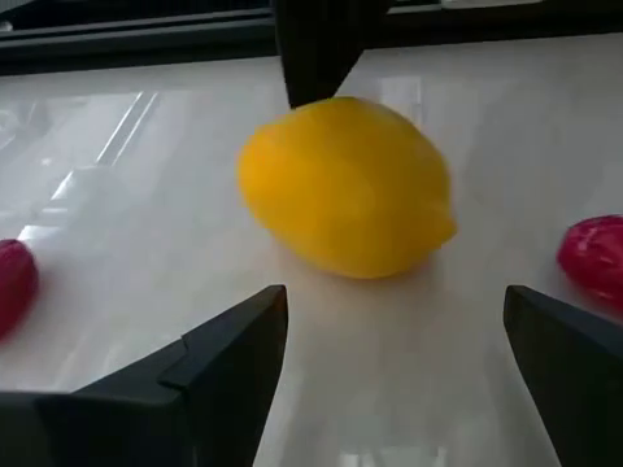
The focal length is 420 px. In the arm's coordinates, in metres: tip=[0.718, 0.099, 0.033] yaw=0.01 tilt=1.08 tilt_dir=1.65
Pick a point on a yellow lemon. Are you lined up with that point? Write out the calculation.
Yellow lemon: at (345, 188)
Spot straight below the gripper: (405, 349)
Error right in the image ≈ -0.012 m
Error up in the image ≈ 0.024 m
Image right, in the arm's axes = (cos(yaw), sin(yaw)) = (cos(0.01), sin(0.01)) = (1.000, 0.010)
Image up, in the arm's axes = (-sin(yaw), cos(yaw)) = (-0.010, 1.000)
Move = error right · image right + error up · image up = -0.012 · (1.000, 0.010) + 0.024 · (-0.010, 1.000) = (-0.012, 0.024) m
New position = tip + move = (0.718, 0.099) + (-0.012, 0.024) = (0.706, 0.123) m
Length of the move = √((-0.012)² + 0.024²) = 0.027 m
Lined up (within 0.02 m)? 0.027 ≥ 0.02, so no
